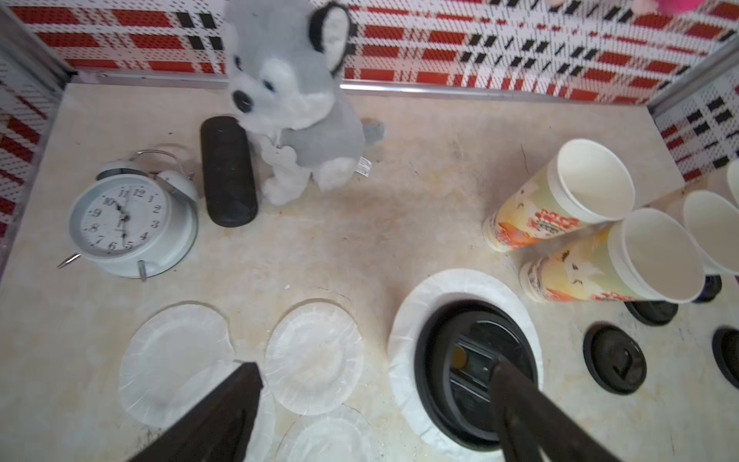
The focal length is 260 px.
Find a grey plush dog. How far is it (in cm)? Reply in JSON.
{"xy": [283, 39], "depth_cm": 21.2}
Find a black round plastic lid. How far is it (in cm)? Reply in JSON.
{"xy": [614, 357], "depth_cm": 37.1}
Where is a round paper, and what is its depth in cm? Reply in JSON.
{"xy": [314, 357], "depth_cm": 32.8}
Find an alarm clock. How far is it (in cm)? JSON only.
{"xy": [134, 214], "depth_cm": 30.8}
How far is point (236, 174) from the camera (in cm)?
35.4
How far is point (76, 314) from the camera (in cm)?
30.3
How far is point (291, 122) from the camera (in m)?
0.264
